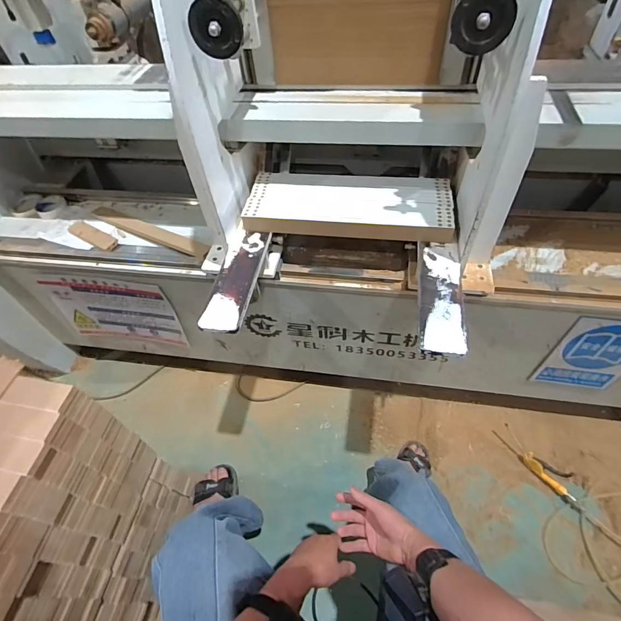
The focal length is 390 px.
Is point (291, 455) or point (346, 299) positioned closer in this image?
point (346, 299)

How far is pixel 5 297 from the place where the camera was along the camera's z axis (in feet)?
3.669

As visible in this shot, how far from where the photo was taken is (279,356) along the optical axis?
1.177m

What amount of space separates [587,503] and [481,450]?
274 mm

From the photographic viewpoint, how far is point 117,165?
124.0 cm

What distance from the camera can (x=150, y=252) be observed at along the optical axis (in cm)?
96.3

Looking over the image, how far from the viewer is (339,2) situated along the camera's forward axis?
68.7 centimetres

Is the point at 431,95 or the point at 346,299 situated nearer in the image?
the point at 431,95

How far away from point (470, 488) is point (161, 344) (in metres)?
1.017

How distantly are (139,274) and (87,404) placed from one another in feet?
1.607

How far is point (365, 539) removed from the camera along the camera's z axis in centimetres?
62.8

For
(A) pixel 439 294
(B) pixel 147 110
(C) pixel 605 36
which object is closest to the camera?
(A) pixel 439 294

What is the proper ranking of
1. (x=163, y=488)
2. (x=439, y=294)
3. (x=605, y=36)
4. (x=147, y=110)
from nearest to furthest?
(x=439, y=294) → (x=163, y=488) → (x=147, y=110) → (x=605, y=36)

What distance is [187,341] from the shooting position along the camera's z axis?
3.892ft

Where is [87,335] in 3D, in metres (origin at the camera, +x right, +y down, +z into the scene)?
(-0.738, 0.082, 1.273)

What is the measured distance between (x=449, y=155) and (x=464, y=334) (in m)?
0.449

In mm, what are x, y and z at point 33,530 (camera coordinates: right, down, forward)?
(-356, 282, 494)

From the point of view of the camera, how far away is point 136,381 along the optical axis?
4.502 feet

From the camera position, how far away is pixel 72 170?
122.2 cm

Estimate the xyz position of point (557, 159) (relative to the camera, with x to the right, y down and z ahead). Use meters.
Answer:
(0.769, -0.470, 1.198)

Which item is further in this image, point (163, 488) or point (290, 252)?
point (290, 252)

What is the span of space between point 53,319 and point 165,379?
0.397 metres

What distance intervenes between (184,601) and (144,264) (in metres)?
0.723
